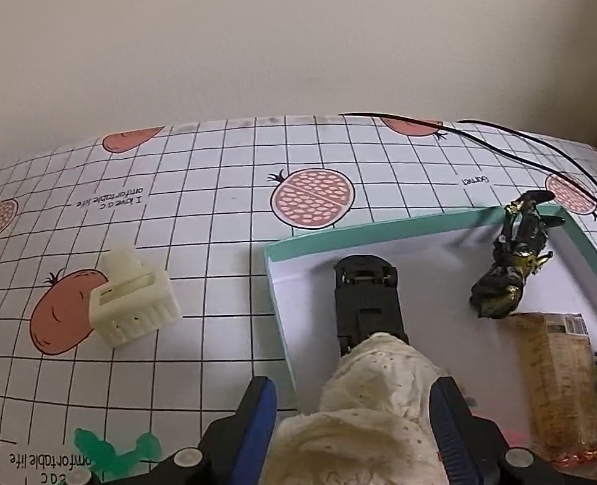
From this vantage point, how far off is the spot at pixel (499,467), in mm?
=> Estimated at 63mm.
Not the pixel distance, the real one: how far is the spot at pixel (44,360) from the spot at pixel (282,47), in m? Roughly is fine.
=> It's about 0.37m.
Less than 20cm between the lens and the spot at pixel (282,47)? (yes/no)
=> No
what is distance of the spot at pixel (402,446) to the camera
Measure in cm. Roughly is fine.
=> I'd estimate 12cm.
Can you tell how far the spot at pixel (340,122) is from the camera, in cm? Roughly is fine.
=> Approximately 36cm.
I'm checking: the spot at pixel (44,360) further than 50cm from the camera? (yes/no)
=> No
